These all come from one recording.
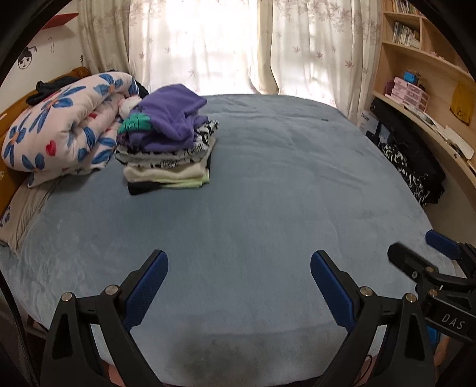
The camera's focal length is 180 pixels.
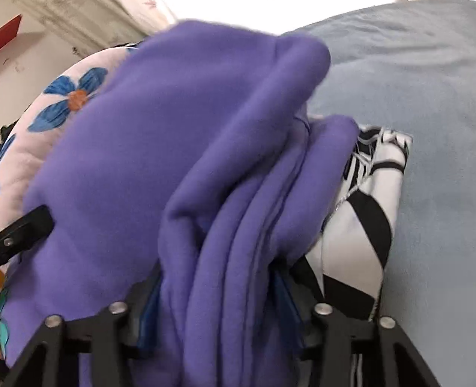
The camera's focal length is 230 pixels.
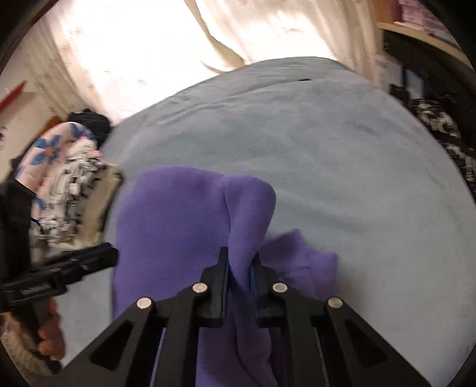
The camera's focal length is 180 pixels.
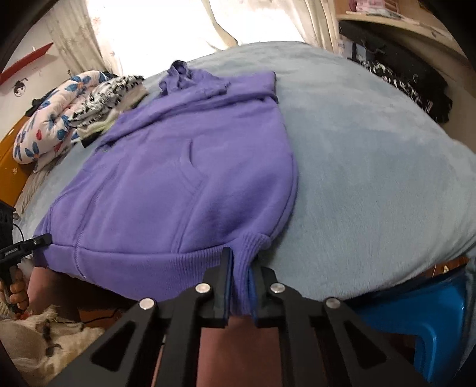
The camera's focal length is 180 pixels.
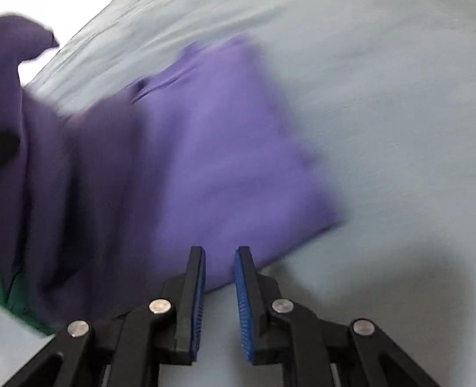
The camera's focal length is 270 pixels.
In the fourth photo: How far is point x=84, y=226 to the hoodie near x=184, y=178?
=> approximately 0.149 m
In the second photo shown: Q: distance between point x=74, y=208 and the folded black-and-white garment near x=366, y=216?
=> approximately 0.139 m
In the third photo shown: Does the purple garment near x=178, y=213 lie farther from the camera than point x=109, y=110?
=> no
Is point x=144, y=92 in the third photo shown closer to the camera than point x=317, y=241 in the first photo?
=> no
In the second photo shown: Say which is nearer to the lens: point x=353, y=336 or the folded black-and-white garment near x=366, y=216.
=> point x=353, y=336
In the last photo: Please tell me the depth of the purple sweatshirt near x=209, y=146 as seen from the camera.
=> approximately 0.196 m
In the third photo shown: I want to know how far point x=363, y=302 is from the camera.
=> approximately 0.152 m
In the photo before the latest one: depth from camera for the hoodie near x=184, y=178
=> approximately 0.174 m
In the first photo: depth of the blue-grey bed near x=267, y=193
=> approximately 0.514 m
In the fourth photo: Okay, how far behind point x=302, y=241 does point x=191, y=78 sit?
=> approximately 0.391 m
